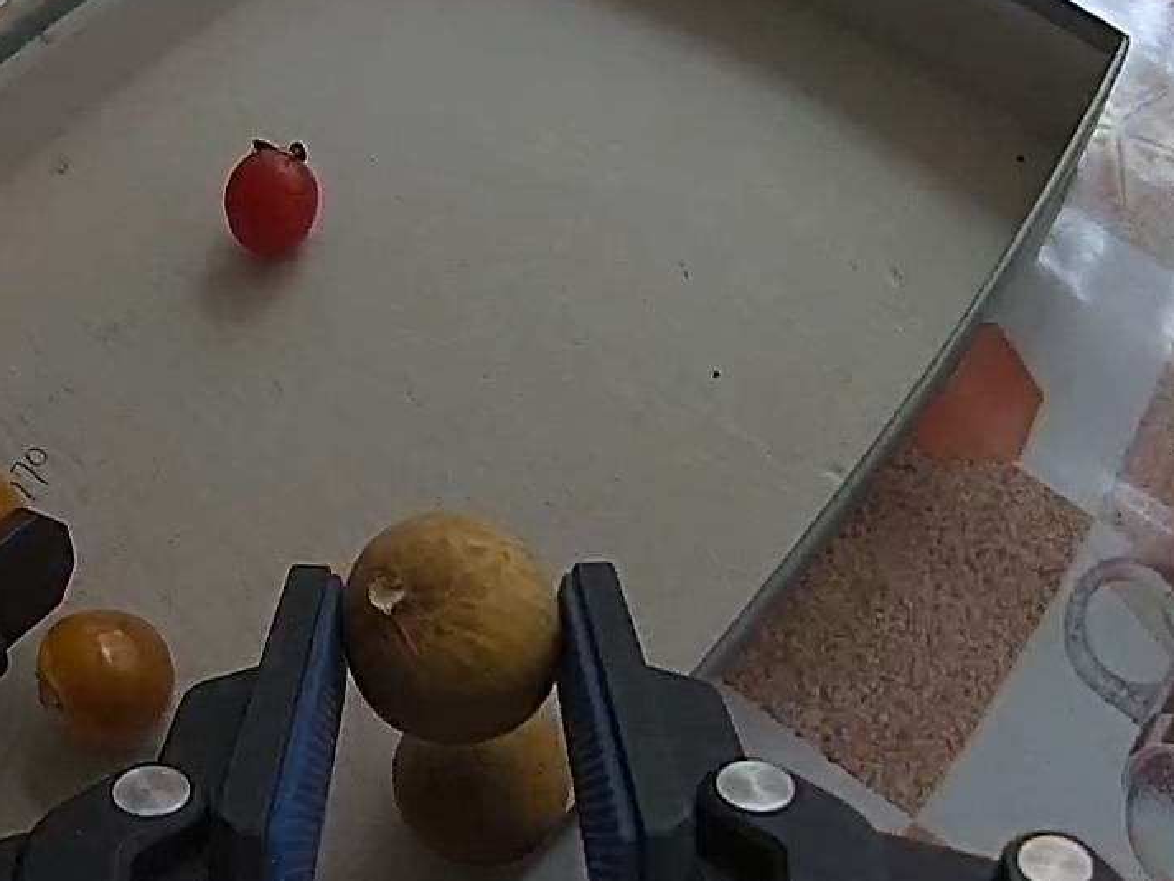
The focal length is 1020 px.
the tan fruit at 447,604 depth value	105 mm.
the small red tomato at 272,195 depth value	198 mm.
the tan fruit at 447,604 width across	23 mm.
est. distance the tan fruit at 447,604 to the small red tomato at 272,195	114 mm.
